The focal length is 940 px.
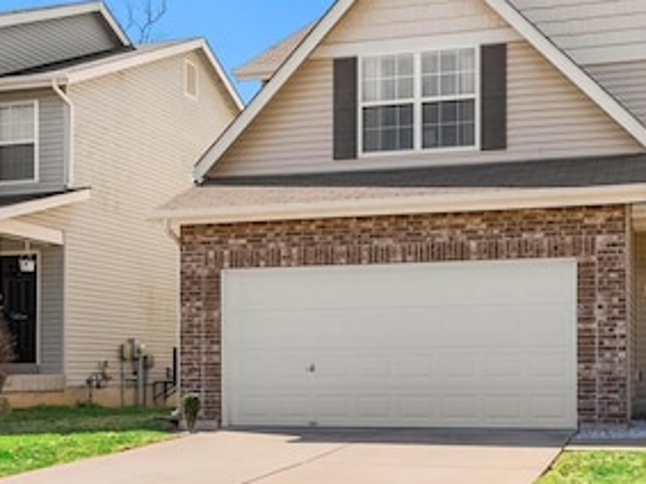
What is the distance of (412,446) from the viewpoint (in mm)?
10214

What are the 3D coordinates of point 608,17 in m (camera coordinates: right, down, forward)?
(4.39, -3.48, 14.26)

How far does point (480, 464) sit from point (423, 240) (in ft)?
13.0

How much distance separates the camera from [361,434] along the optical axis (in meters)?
11.4

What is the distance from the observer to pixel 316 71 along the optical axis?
1405 centimetres

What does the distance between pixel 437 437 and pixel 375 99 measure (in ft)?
17.3

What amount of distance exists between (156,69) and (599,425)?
13.9 metres

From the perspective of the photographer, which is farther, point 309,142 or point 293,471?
point 309,142

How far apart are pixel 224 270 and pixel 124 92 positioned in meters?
8.64

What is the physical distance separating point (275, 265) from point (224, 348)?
1303 mm

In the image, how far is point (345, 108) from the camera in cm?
1385

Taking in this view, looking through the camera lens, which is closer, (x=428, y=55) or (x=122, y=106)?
(x=428, y=55)

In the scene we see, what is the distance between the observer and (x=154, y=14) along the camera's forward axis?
34.4 metres

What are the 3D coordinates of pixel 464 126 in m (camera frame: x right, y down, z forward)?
(2.01, -1.64, 13.34)

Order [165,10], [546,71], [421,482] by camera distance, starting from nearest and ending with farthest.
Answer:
[421,482]
[546,71]
[165,10]

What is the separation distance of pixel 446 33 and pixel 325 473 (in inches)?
284

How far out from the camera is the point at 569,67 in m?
12.4

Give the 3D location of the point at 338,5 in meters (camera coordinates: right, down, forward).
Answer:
(0.26, -3.36, 13.71)

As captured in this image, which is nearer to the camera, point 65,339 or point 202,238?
point 202,238

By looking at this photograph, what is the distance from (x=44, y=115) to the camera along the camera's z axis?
19238mm

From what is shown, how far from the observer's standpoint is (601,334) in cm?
1105

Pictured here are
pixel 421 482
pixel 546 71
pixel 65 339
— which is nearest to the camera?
pixel 421 482

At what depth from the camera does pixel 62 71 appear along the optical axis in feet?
61.2
